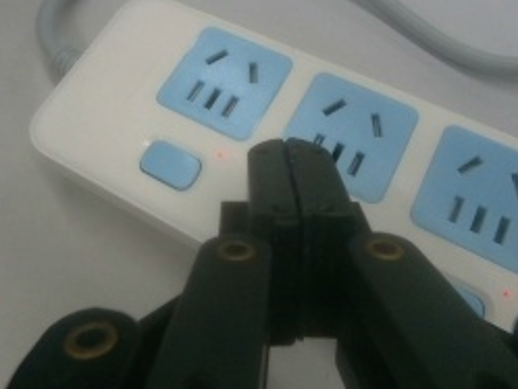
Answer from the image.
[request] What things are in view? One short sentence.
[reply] A white power strip with blue sockets and buttons, a grey cable and a black gripper are on view.
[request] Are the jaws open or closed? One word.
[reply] Closed
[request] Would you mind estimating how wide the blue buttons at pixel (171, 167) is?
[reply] 11 millimeters.
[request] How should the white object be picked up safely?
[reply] By its plastic sides, avoiding the slots
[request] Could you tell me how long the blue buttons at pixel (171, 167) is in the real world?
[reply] 17 millimeters.
